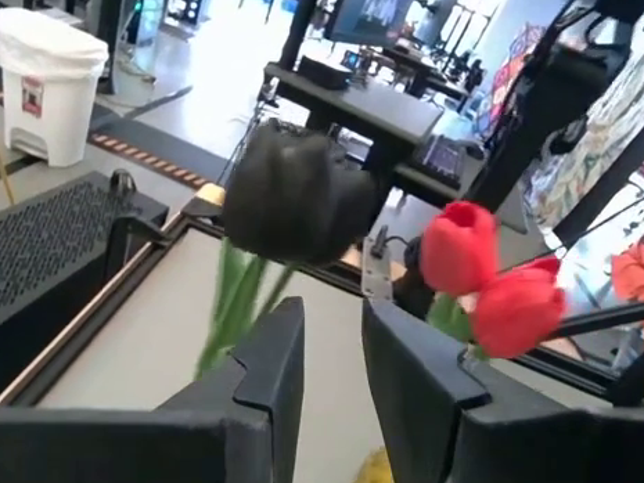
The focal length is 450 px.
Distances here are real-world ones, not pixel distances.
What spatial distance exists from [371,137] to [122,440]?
1141 mm

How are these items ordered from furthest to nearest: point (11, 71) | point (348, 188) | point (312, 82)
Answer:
point (11, 71), point (312, 82), point (348, 188)

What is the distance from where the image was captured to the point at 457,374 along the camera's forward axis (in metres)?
0.07

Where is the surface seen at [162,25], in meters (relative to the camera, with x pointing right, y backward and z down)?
(-1.795, -4.947, -2.432)

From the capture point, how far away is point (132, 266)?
0.53 metres

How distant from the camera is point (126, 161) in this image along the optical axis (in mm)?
2434

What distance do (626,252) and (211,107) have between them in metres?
3.03

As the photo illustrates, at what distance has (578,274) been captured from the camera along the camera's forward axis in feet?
11.88

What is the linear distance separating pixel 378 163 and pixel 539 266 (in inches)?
38.86

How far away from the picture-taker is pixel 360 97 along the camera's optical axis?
49.01 inches

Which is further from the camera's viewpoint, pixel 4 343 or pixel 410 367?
pixel 4 343

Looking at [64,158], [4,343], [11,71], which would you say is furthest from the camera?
[64,158]

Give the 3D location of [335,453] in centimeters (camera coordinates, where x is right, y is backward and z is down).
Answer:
(1.3, -44.1, 20.9)

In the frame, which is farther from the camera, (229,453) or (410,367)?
(410,367)

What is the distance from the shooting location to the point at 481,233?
0.20 meters

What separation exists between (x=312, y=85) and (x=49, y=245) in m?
0.73

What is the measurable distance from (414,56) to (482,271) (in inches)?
134.88

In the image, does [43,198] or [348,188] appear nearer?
[348,188]

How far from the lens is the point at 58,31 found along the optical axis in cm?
191.0

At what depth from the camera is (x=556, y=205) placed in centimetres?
436.5

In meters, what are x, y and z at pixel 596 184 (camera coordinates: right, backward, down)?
(2.319, -3.933, -0.481)

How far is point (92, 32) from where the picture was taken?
9.919 feet

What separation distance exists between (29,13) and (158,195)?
0.99m
